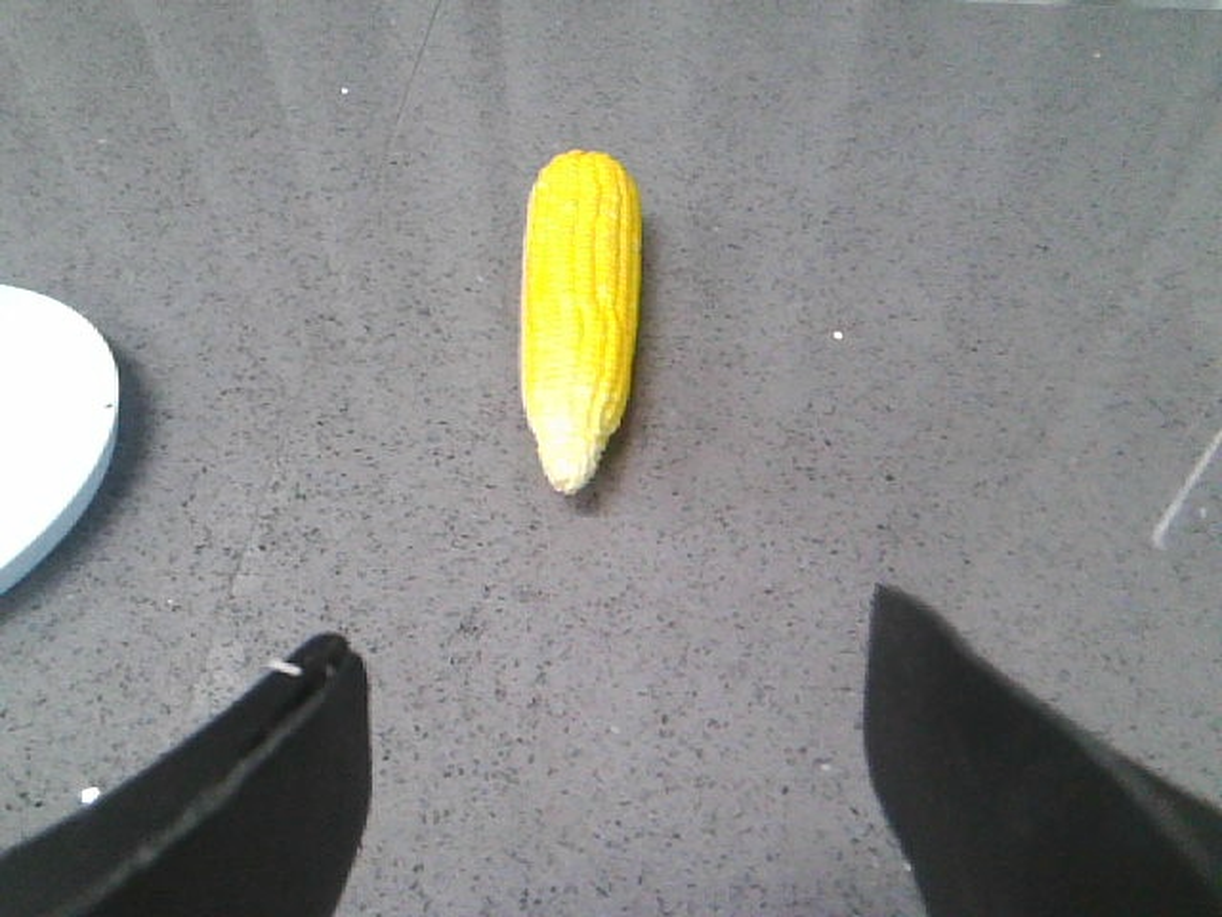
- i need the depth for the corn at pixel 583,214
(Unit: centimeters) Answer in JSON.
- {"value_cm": 39.7}
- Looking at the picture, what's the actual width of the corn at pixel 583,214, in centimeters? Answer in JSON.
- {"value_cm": 4.5}
